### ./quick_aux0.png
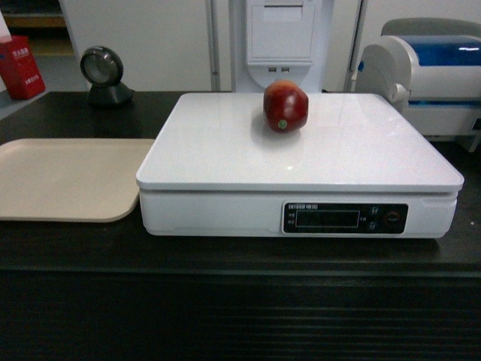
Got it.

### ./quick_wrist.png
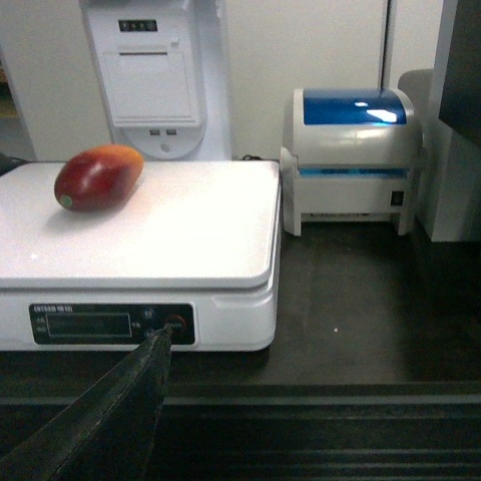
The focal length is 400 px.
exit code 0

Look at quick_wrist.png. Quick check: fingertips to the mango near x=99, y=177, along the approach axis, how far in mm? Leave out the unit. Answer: 286
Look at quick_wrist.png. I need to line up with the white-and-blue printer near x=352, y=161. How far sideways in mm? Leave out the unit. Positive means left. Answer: -56
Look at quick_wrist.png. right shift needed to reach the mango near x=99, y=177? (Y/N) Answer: N
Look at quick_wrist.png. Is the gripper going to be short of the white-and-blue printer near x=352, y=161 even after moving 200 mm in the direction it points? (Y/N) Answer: Y
